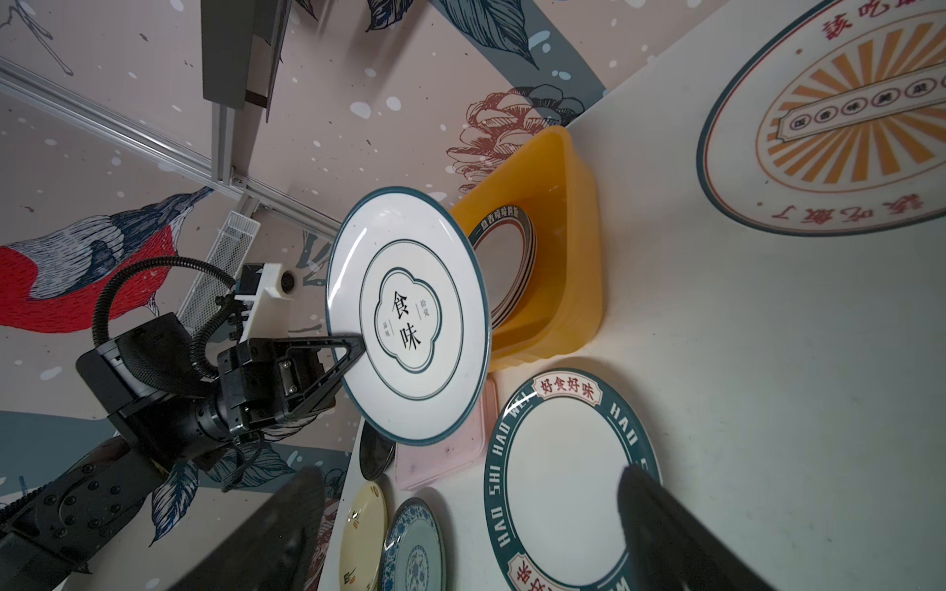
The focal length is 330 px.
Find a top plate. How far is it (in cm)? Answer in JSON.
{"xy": [405, 281], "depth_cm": 25.4}
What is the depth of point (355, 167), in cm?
65.6
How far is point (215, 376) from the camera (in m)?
0.293
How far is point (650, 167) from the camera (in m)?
0.333
